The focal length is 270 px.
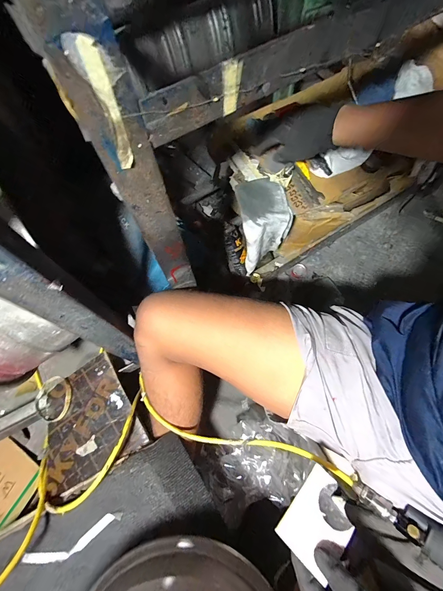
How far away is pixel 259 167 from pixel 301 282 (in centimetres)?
39.4

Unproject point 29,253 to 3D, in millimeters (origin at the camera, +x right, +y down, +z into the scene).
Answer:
(-196, -43, 280)

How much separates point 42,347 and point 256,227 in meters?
0.450

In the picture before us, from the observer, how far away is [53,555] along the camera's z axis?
0.479m

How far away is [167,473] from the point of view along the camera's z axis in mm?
507

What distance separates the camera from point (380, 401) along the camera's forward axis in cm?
36.6

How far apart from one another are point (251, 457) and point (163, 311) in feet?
1.277

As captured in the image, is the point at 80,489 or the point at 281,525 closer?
the point at 281,525

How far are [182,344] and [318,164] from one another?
0.449m

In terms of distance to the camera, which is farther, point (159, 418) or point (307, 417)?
point (159, 418)

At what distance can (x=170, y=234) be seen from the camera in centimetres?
37.7

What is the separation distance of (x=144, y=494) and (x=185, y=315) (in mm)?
344

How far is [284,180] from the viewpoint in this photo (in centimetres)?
55.6

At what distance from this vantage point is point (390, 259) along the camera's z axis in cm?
87.1

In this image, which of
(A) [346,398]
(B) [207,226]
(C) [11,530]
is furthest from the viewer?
(B) [207,226]

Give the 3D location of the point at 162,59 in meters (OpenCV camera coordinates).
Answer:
(-0.162, -0.651, 0.758)

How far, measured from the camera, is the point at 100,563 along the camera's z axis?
1.533 feet

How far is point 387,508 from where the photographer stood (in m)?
0.359

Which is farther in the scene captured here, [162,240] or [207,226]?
[207,226]

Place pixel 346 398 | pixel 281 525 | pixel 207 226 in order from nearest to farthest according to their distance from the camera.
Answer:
1. pixel 281 525
2. pixel 346 398
3. pixel 207 226

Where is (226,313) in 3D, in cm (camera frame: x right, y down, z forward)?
(0.8, 2.9, 44.6)

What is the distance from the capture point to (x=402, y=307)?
0.421m

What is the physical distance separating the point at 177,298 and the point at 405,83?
63.9cm
